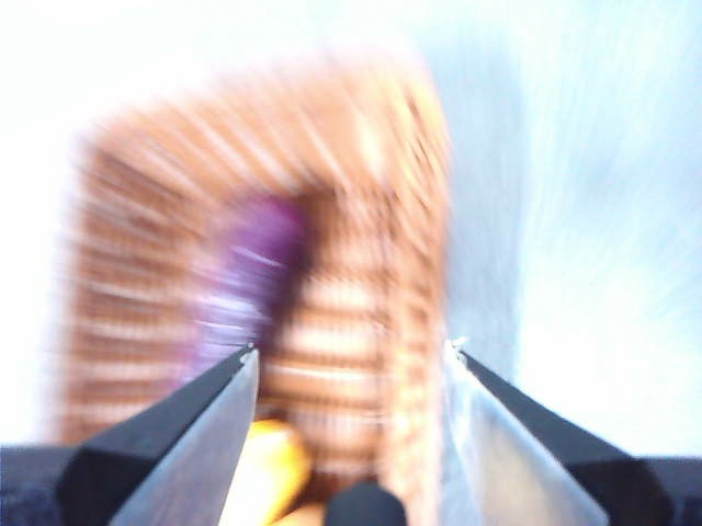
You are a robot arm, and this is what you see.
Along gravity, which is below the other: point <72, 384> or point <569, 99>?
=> point <569, 99>
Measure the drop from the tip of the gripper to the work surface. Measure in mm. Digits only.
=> 105
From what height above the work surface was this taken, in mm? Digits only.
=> 230
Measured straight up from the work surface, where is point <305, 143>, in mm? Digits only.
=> 31
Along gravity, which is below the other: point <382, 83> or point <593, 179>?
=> point <593, 179>
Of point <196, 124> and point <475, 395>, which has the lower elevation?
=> point <196, 124>
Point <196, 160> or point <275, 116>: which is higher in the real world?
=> point <275, 116>
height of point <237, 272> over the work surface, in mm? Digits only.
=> 54
